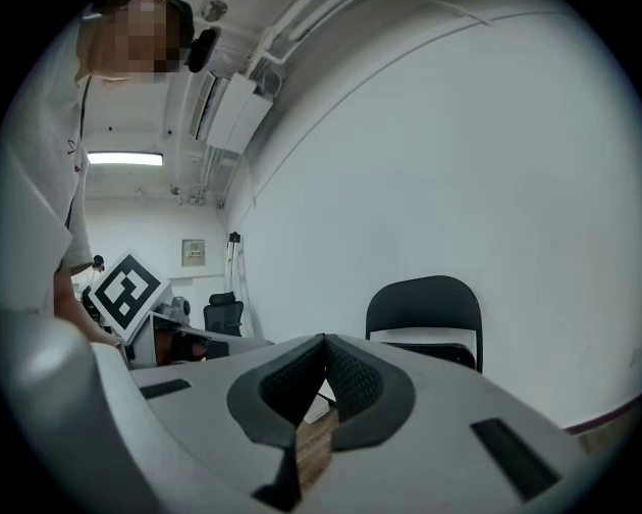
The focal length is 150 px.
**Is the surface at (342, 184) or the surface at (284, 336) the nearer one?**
The surface at (342, 184)

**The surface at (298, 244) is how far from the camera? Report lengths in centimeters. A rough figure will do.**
109cm

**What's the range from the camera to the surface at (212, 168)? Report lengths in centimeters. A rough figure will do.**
191cm

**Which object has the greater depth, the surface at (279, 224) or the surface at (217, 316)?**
The surface at (217, 316)

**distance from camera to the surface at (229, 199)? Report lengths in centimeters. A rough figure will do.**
259cm

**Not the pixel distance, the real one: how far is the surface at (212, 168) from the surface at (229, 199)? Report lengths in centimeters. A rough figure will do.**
73cm

